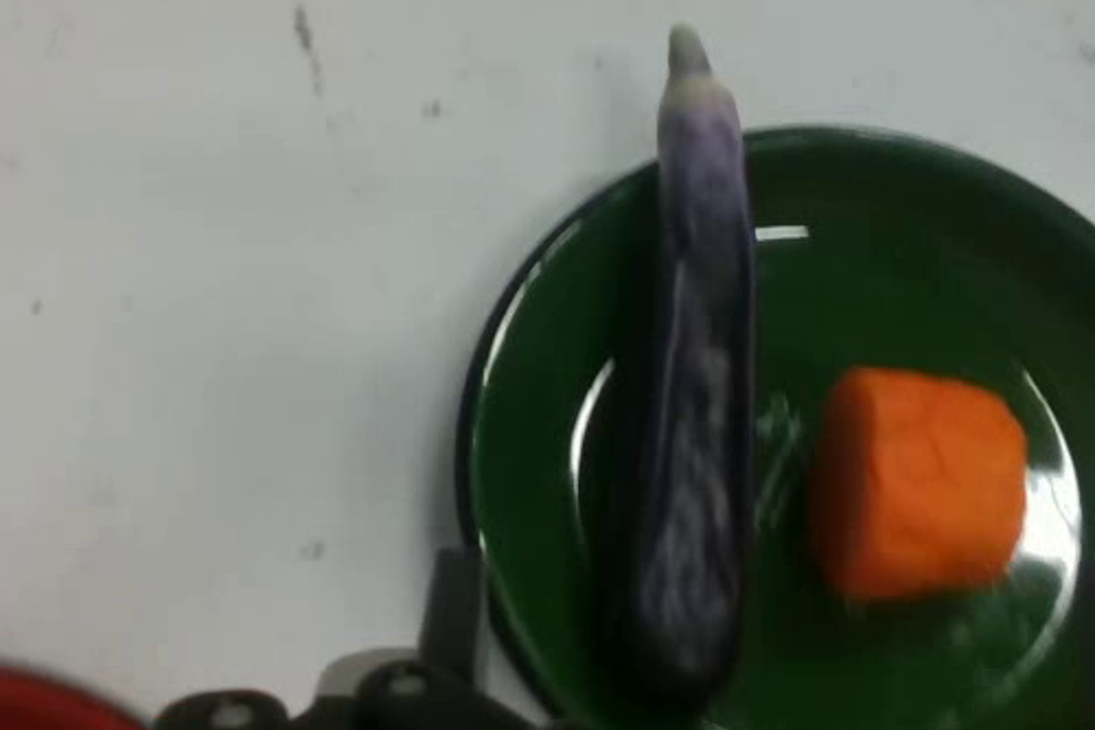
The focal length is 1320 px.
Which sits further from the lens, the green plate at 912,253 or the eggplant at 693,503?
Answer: The green plate, by depth.
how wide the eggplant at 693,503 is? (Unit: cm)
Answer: I'd say 2.9 cm.
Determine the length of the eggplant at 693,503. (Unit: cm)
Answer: Around 18.2 cm long.
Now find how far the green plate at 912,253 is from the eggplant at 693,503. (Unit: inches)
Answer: About 5.0 in apart.
